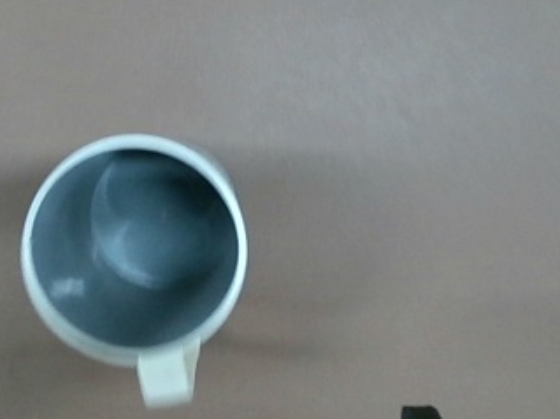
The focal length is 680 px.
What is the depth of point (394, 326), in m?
0.339
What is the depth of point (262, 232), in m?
0.336
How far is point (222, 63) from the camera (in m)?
0.329
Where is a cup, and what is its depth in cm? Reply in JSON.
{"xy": [134, 232], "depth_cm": 33.5}
